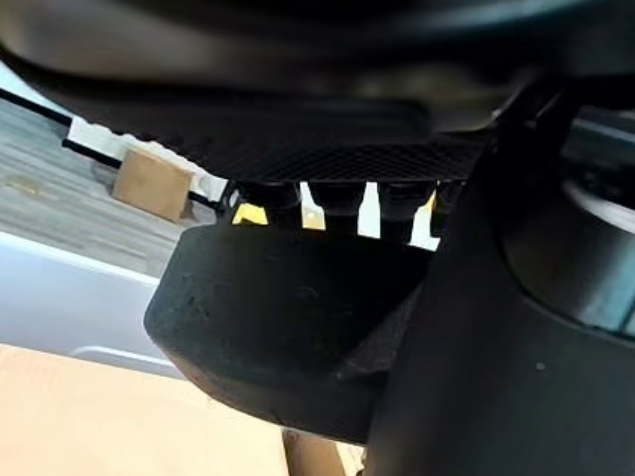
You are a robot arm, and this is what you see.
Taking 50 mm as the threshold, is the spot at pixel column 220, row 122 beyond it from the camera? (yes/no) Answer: yes
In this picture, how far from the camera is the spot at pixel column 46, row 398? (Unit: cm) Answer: The spot at pixel column 46, row 398 sits about 39.6 cm away.
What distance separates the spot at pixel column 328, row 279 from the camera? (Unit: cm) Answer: 9.9 cm from the camera.
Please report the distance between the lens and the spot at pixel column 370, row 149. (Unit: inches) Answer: About 3.1 in from the camera.
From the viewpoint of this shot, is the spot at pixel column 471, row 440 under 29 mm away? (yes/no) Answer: no
